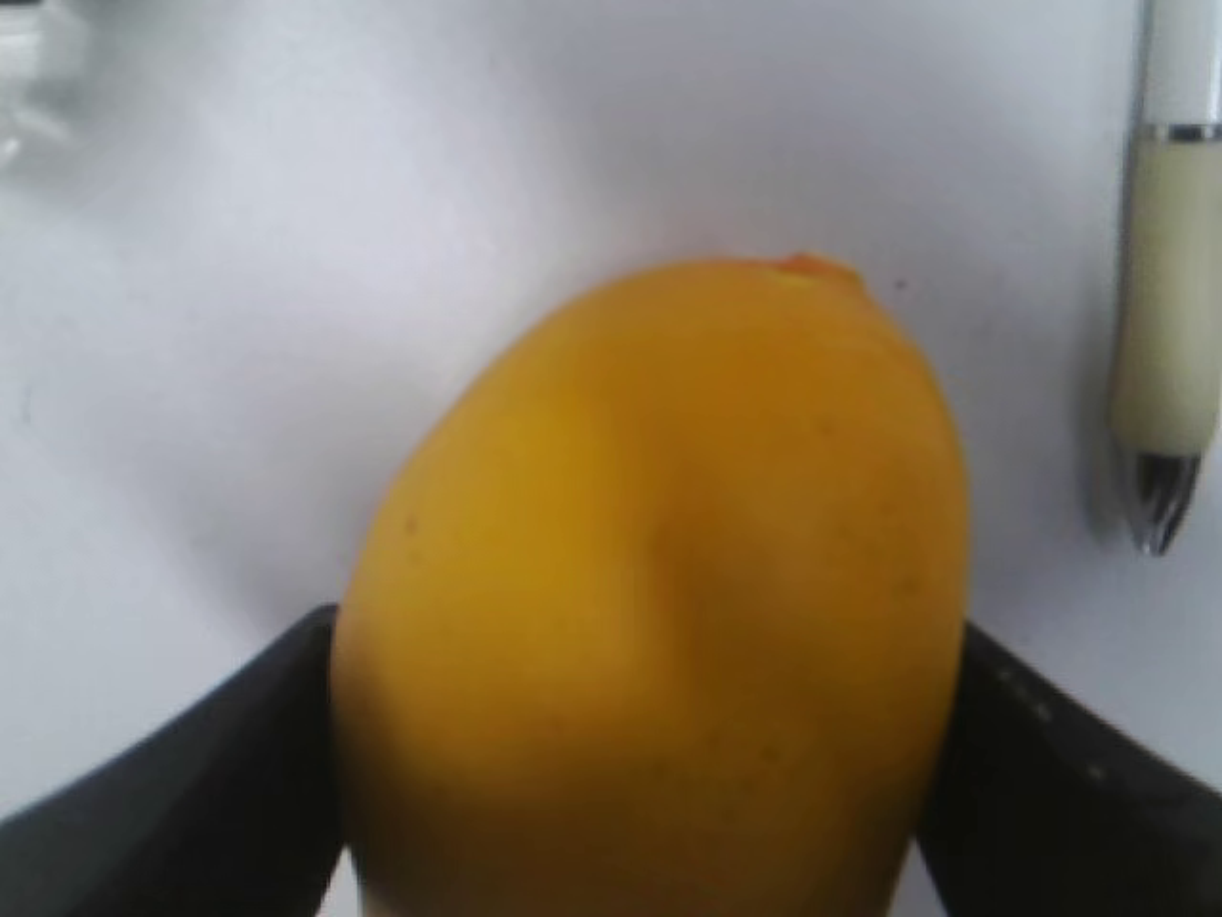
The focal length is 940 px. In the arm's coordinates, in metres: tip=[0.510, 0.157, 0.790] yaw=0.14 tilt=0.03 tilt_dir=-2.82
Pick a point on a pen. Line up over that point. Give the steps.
Pen: at (1171, 325)
Where the gripper would land: (634, 618)
Gap right in the image: about 0.063 m
Gap up in the image: about 0.047 m
Image right, in the arm's axes = (cos(yaw), sin(yaw)) = (cos(0.14), sin(0.14)) = (0.990, 0.140)
Image up, in the arm's axes = (-sin(yaw), cos(yaw)) = (-0.140, 0.990)
Move = gap right * image right + gap up * image up = 0.063 * (0.990, 0.140) + 0.047 * (-0.140, 0.990) = (0.056, 0.055) m
New position = tip + move = (0.510, 0.157) + (0.056, 0.055) = (0.566, 0.212) m
Distance to move = sqrt(0.056^2 + 0.055^2) = 0.078 m
Lined up before the move (within 0.02 m)? 0.078 >= 0.02, so no
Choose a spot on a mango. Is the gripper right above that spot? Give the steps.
Mango: at (652, 591)
Where the gripper would land: (634, 618)
Gap right in the image: about 0.002 m
Gap up in the image: about 0.034 m
Image right, in the arm's axes = (cos(yaw), sin(yaw)) = (cos(0.14), sin(0.14)) = (0.990, 0.140)
Image up, in the arm's axes = (-sin(yaw), cos(yaw)) = (-0.140, 0.990)
Move = gap right * image right + gap up * image up = 0.002 * (0.990, 0.140) + 0.034 * (-0.140, 0.990) = (-0.003, 0.034) m
New position = tip + move = (0.510, 0.157) + (-0.003, 0.034) = (0.507, 0.191) m
Distance to move = sqrt((-0.003)^2 + 0.034^2) = 0.034 m
Lined up (within 0.02 m)? 0.034 >= 0.02, so no
